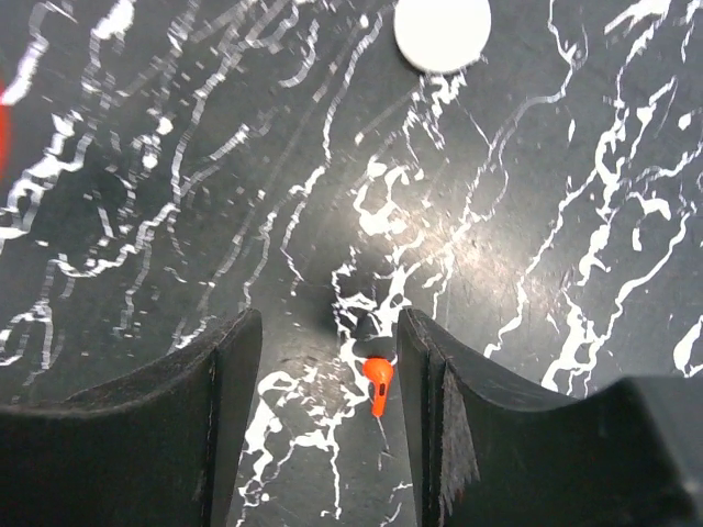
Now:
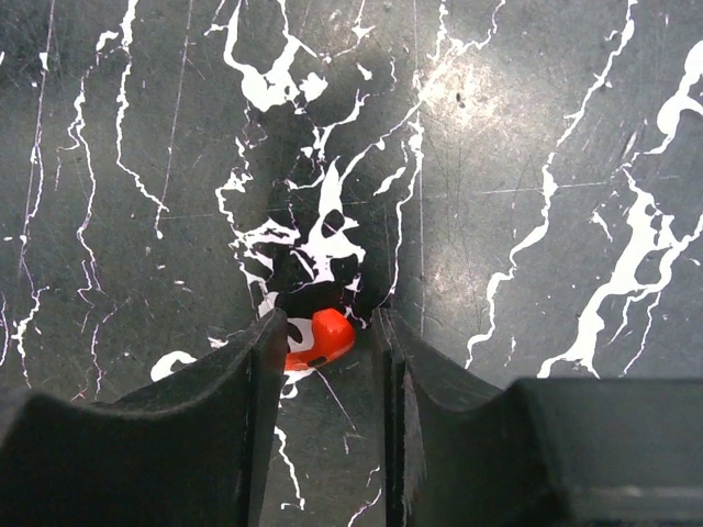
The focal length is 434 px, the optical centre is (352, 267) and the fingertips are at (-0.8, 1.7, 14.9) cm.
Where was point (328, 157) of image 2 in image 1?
[400, 263]
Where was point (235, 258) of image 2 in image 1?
[334, 314]
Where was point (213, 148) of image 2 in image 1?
[337, 249]
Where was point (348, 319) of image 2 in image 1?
[393, 366]
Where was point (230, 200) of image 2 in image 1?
[340, 279]
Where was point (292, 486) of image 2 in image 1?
[334, 495]
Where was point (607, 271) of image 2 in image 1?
[557, 352]
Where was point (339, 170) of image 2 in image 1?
[405, 271]
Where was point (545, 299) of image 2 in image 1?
[520, 365]
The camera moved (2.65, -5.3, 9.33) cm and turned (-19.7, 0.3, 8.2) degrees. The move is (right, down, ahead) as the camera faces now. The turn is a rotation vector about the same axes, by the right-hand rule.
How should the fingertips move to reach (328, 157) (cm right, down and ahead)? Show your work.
Same point in image 1: (400, 263)
Lens distortion: small
Corrected for the turn = (400, 263) rotated by (19.7, -0.3, -8.2) degrees = (389, 100)
Parallax in x = 389 - 328 = 61 px
Pixels from centre = 389 - 352 = 37 px
Depth = (focal length * move right - pixels from centre * move ahead) / parallax = (434 * 2.65 - 37 * 9.33) / 61 = (1150.1 - 345.21) / 61 = 804.89 / 61 = 13.2 cm
Right of the camera = (x - centre x) * depth / focal length = (328 - 352) * 13.2 / 434 = -0.7 cm
Down from the camera = (y - centre y) * depth / focal length = (157 - 267) * 13.2 / 434 = -3.3 cm
From the fingertips = (right, down, depth) - fingertips = (-0.7, -3.3, 13.2) - (-0.8, 1.7, 14.9) = (0.1, -5.0, -1.7) cm
Would closing now pinch that exact spot? no
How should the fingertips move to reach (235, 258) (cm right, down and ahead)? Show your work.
Same point in image 1: (334, 314)
Lens distortion: small
Corrected for the turn = (334, 314) rotated by (19.7, -0.3, -8.2) degrees = (327, 166)
Parallax in x = 327 - 235 = 92 px
Pixels from centre = 327 - 352 = -25 px
Depth = (focal length * move right - pixels from centre * move ahead) / parallax = (434 * 2.65 - (-25) * 9.33) / 92 = (1150.1 - (-233.25)) / 92 = 1383.35 / 92 = 15.0 cm
Right of the camera = (x - centre x) * depth / focal length = (235 - 352) * 15.0 / 434 = -4.0 cm
Down from the camera = (y - centre y) * depth / focal length = (258 - 267) * 15.0 / 434 = -0.3 cm
From the fingertips = (right, down, depth) - fingertips = (-4.0, -0.3, 15.0) - (-0.8, 1.7, 14.9) = (-3.2, -2.0, 0.1) cm
Would closing now pinch that exact spot? no
